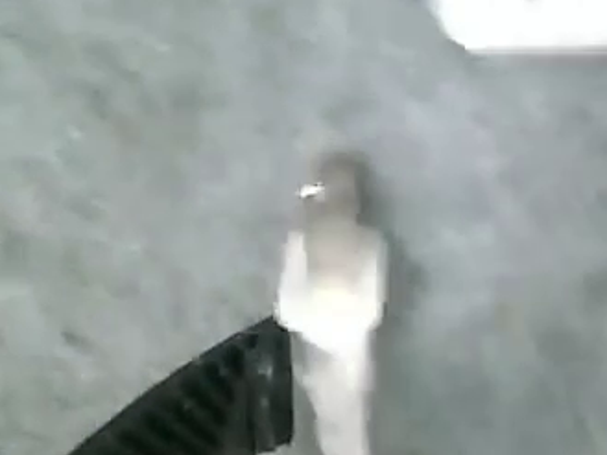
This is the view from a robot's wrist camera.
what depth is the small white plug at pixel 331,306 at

approx. 118 millimetres

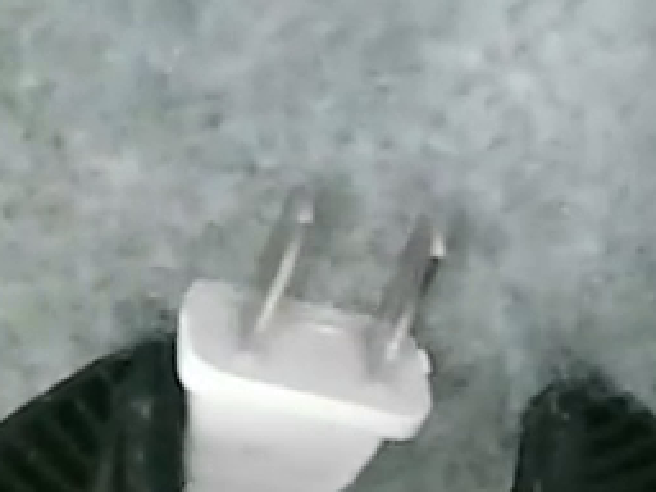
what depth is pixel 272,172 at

approx. 108 millimetres

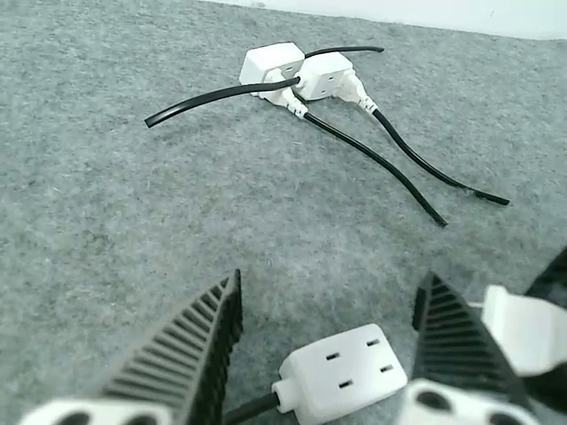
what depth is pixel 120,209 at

approx. 214 millimetres

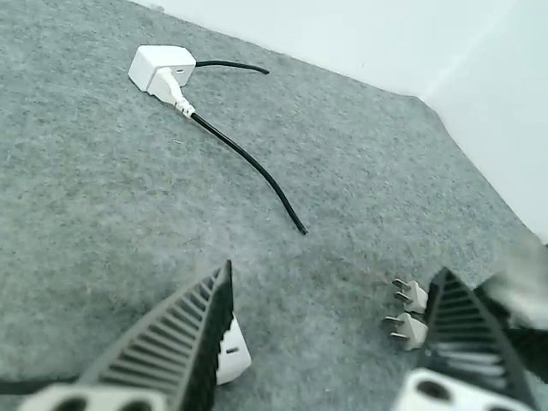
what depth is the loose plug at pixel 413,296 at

approx. 306 millimetres

